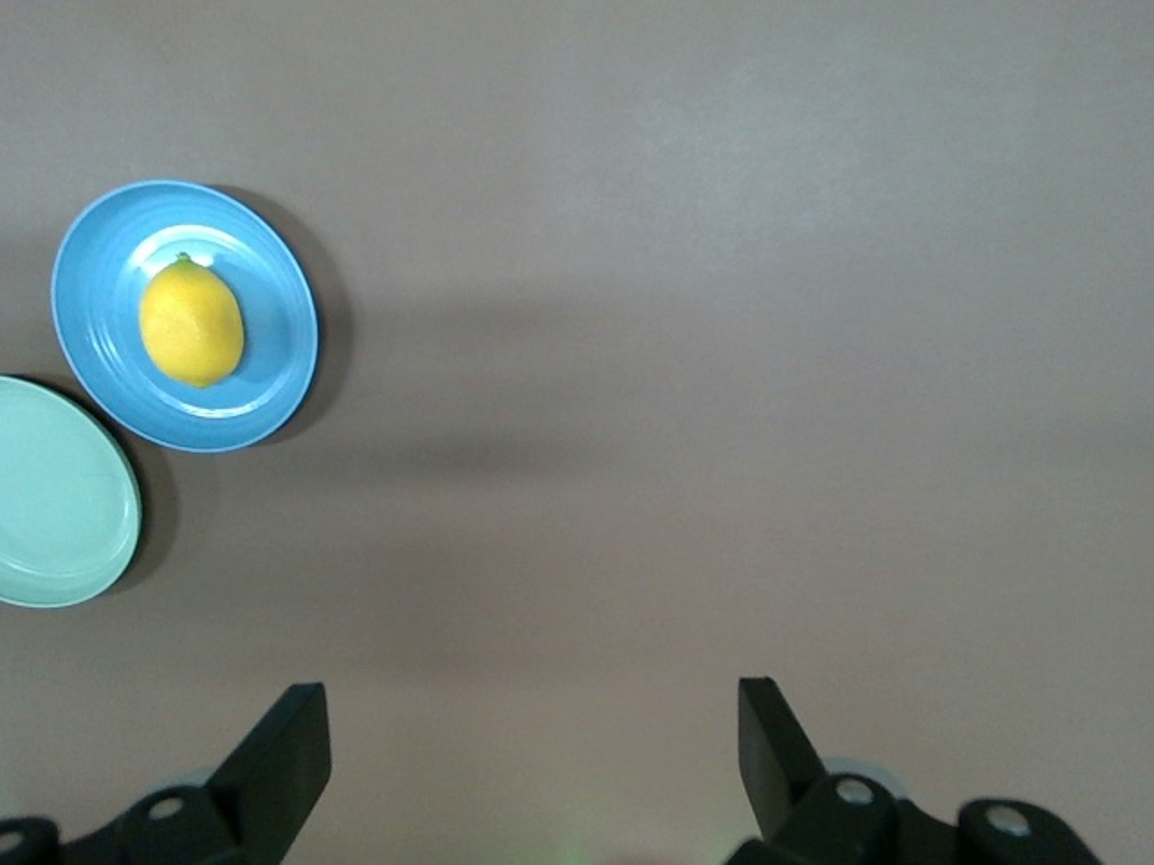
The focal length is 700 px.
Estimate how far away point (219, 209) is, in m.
0.490
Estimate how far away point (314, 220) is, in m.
0.504
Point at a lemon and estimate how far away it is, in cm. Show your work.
Location: (190, 314)
Edge pixels: (155, 361), (228, 289)
Apparent span = sqrt((228 - 155)**2 + (361 - 289)**2) = 103 px
True span ~ 7.0 cm
Depth = focal length * true span / apparent span = 700 * 7.0 / 103 = 47.6 cm
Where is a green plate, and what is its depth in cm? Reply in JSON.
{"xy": [69, 496], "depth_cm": 56.9}
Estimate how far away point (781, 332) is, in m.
0.505
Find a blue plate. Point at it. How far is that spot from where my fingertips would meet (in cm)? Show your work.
Where the fingertips would meet: at (535, 689), depth ~ 16.4 cm
Blue plate: at (134, 229), depth ~ 49.7 cm
Forward = object depth - fingertip depth = 49.7 - 16.4 = 33.3 cm
Right of the fingertips ~ -31.1 cm
Down from the fingertips ~ -20.8 cm
Distance = sqrt(forward**2 + right**2 + down**2) = sqrt(33.3**2 + (-31.1)**2 + (-20.8)**2) = 50.1 cm
